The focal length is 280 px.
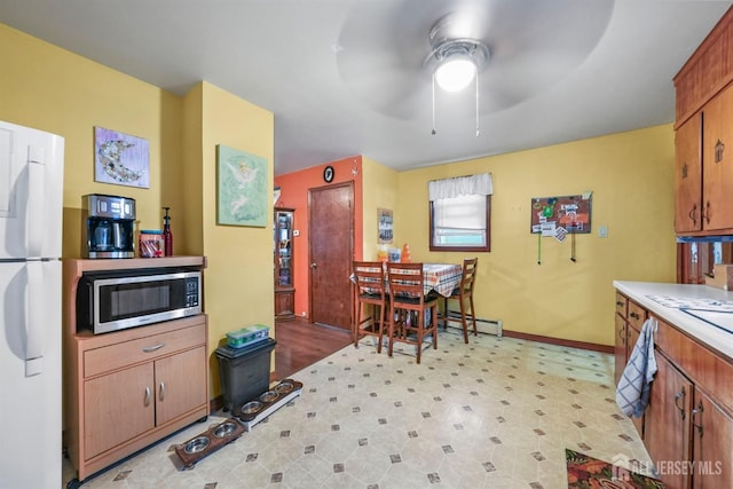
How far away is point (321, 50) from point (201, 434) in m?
2.51

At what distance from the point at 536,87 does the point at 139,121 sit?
2.89m

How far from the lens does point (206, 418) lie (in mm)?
1932

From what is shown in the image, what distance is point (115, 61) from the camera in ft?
5.84

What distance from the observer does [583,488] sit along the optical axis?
1.39 meters

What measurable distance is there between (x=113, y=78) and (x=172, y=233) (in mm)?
1092

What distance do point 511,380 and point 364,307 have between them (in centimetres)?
193

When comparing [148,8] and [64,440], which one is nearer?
[148,8]

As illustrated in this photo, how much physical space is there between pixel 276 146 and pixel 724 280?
3.98m

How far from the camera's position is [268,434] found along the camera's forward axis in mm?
1790

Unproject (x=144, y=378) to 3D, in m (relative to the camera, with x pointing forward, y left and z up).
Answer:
(1.61, 1.29, -0.78)

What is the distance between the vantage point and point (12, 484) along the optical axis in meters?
1.09

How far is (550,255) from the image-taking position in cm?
335

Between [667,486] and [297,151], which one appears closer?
[667,486]

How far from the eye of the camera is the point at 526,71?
1.80 meters

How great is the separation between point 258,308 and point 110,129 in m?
1.63

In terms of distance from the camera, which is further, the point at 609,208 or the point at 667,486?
the point at 609,208

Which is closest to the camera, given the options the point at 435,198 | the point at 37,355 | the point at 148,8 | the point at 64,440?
the point at 37,355

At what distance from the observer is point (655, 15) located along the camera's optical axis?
1423 mm

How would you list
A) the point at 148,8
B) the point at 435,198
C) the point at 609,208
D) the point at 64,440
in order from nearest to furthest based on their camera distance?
the point at 148,8
the point at 64,440
the point at 609,208
the point at 435,198

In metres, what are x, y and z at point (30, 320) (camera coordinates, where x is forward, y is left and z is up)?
(1.14, 1.39, -0.31)

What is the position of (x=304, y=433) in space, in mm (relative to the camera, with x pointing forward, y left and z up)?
(1803, 408, -1235)

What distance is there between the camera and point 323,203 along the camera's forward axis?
13.4 ft
